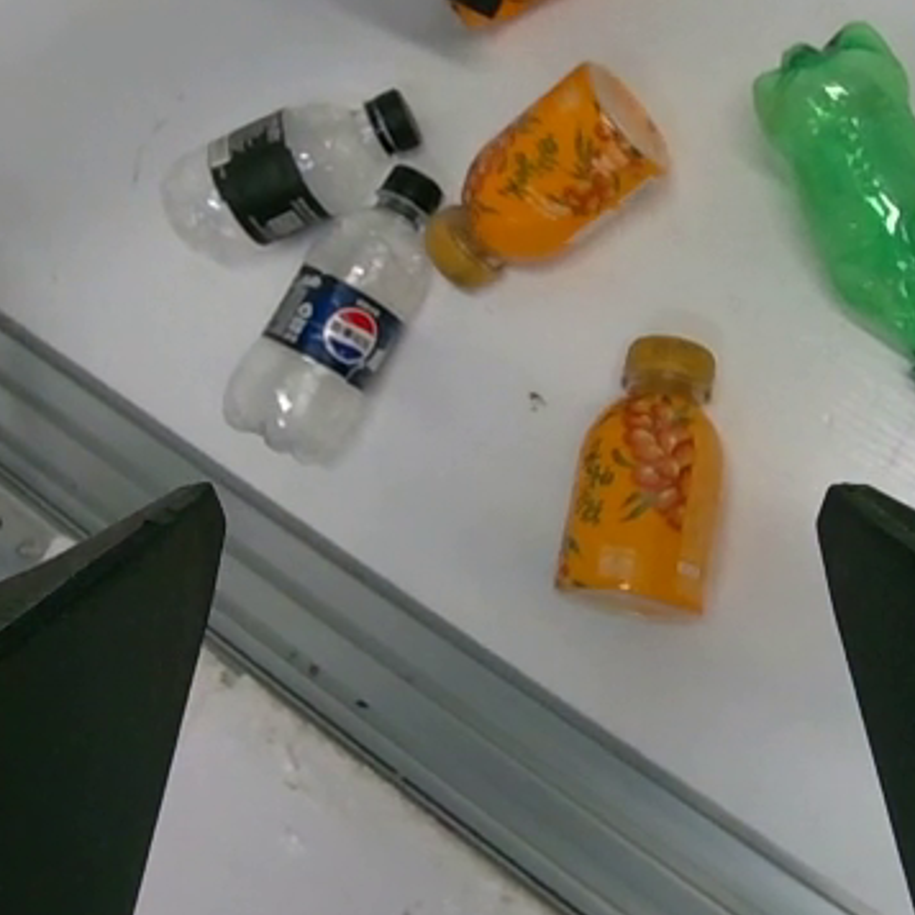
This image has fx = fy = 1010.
Does the green bottle seen at (895, 234) appear to the left or to the right of the orange bottle seen at (639, 529) in the frame?
a. left b. right
Answer:
b
Does the width of the orange bottle seen at (639, 529) fall short of 9.5 cm?
a. Yes b. No
Answer:
a
Picture-wise, does getting the green bottle seen at (895, 234) to the orange bottle seen at (639, 529) require moving it down or up?
a. up b. down
Answer:
b
